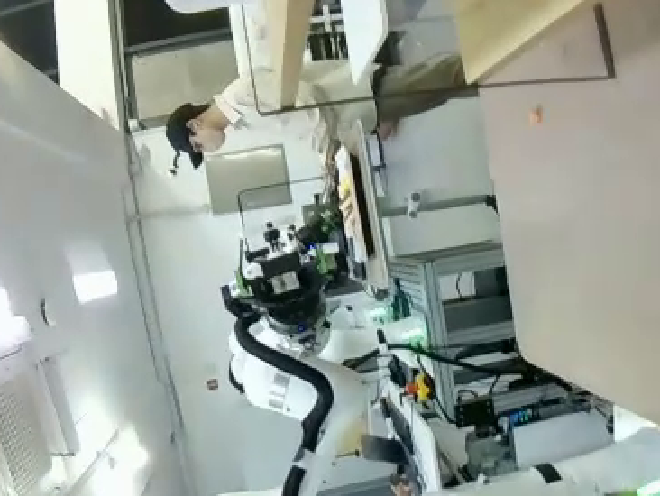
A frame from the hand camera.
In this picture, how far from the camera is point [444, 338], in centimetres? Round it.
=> Around 216 centimetres.
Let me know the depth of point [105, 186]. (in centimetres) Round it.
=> Around 519 centimetres.
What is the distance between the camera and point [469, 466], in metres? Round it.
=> Around 2.36 metres.
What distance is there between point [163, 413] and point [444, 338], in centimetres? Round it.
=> Around 426 centimetres.
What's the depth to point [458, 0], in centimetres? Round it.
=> Around 57 centimetres.
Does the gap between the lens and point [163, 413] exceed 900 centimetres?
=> No.
